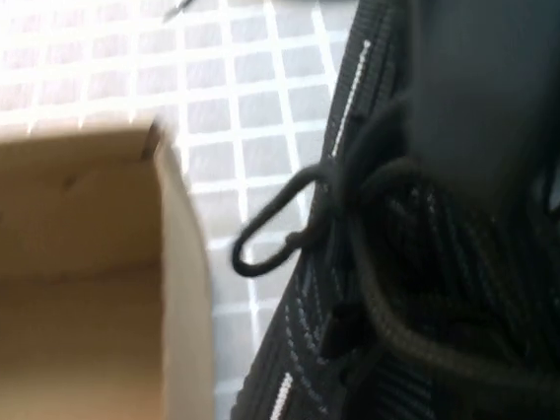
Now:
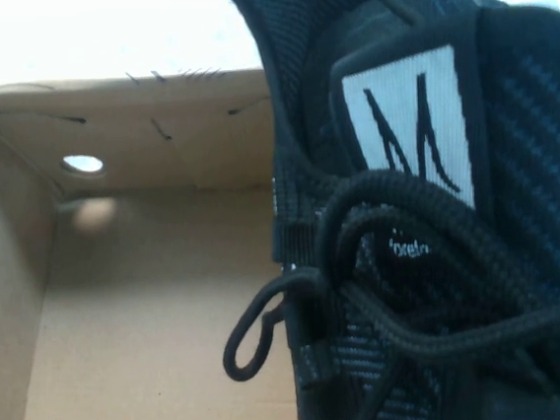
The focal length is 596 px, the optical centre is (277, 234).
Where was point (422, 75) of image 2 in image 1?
out of view
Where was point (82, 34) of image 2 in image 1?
[12, 122]
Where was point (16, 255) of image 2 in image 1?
out of view
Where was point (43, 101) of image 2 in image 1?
out of view
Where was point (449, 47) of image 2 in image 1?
out of view
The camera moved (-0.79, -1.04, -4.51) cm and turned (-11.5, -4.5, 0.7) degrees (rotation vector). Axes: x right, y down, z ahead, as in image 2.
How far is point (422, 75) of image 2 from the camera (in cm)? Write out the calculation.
Match in image 1: out of view, so can't triangulate
Depth ≈ 9.3 cm
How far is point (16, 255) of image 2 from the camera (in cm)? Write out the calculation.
Match in image 1: out of view, so can't triangulate
Depth ≈ 37.3 cm
